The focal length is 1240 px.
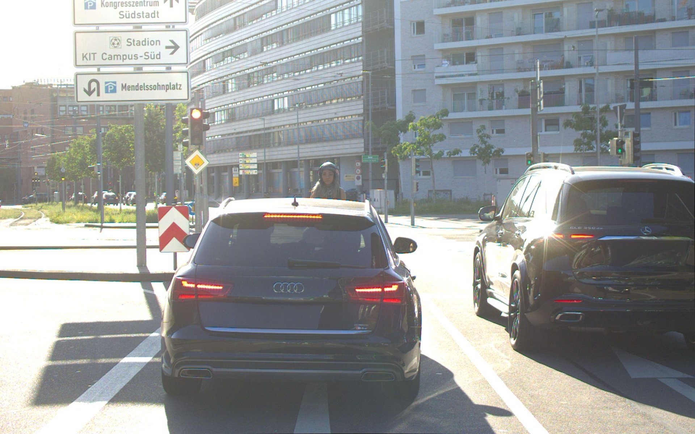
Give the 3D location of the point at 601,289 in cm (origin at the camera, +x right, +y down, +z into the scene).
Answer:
(222, 66, 1072)

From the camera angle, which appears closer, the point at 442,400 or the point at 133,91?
the point at 442,400

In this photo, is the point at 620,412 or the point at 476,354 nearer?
the point at 620,412

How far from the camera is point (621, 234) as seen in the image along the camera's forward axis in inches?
421

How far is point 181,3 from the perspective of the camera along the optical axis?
2131 cm

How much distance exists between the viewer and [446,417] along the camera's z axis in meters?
8.39

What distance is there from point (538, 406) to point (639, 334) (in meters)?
2.56

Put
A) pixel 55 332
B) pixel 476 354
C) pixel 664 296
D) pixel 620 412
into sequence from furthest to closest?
pixel 55 332, pixel 476 354, pixel 664 296, pixel 620 412

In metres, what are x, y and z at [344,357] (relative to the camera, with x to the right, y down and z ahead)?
(0.00, 0.93, 7.95)

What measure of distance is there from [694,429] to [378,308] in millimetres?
2173

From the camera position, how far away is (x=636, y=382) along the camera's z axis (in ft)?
32.8

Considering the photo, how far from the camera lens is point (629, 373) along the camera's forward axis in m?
10.5

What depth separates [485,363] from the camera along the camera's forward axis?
11.0 m

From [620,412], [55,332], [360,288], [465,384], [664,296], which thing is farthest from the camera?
[55,332]

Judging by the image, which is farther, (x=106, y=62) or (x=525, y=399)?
(x=106, y=62)

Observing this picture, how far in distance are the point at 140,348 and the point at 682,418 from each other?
534 cm

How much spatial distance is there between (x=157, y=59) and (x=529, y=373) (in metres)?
12.6

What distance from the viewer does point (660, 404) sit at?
8.95 metres

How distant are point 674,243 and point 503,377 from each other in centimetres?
200

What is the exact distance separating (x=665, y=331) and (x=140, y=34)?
12795 millimetres

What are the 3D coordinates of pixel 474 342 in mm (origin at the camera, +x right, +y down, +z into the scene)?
(1273, 1278, 12244)

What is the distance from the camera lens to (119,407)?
850cm

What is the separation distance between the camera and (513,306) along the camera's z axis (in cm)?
1307
